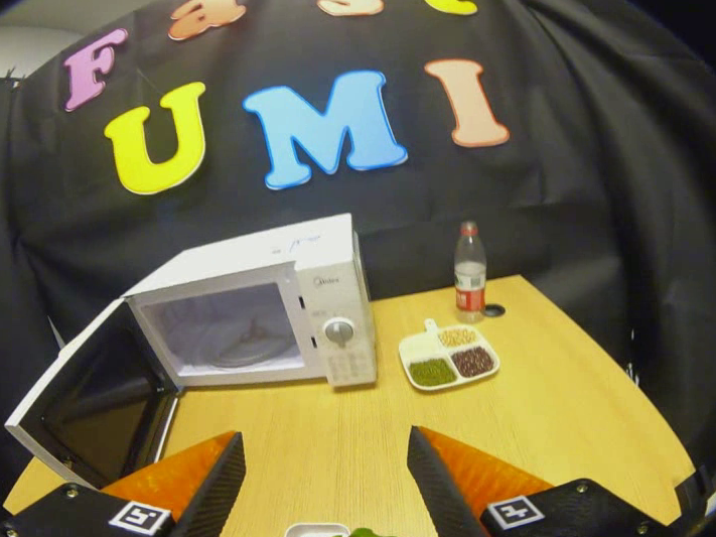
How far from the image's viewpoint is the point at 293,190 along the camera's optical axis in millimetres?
736

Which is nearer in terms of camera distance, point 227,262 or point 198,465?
point 198,465

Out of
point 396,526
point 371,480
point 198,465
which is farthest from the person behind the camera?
point 371,480

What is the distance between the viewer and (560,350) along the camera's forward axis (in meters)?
0.47

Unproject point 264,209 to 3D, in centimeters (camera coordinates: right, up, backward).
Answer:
(-22.1, 16.6, -74.3)

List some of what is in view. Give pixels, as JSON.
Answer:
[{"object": "water bottle", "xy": [469, 269]}, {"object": "white microwave", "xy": [279, 305]}]

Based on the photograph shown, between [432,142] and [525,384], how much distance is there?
2.020ft

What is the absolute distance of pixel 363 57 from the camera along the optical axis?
25.36 inches

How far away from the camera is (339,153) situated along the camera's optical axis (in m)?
0.72

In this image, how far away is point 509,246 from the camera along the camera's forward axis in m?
0.78

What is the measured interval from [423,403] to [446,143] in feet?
2.11

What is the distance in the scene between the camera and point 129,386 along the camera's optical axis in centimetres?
36.1

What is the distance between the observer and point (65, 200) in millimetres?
659

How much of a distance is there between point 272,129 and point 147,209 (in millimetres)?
402

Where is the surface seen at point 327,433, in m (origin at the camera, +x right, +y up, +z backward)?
(-0.036, -0.254, -0.385)

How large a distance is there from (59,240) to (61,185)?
0.20m

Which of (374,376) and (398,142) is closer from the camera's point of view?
(374,376)

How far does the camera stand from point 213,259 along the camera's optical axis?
21.49 inches
